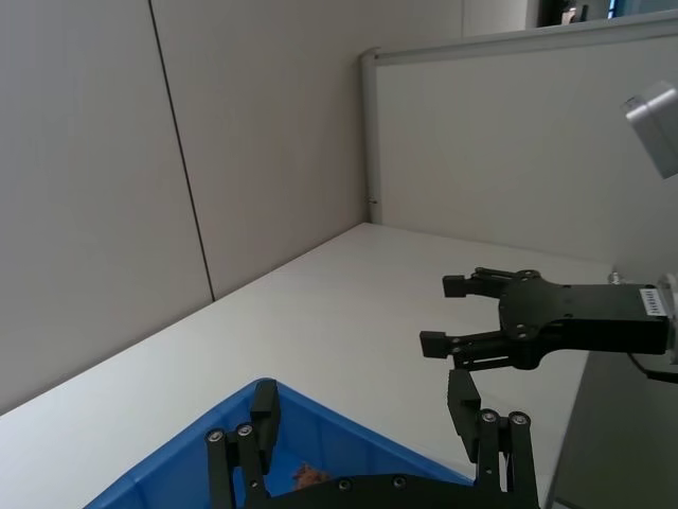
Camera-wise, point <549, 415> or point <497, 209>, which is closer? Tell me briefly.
Point <549, 415>, I think.
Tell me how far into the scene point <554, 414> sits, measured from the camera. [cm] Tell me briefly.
Estimated at 39.6 cm.
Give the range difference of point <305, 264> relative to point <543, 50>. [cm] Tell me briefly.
13.5 cm behind.
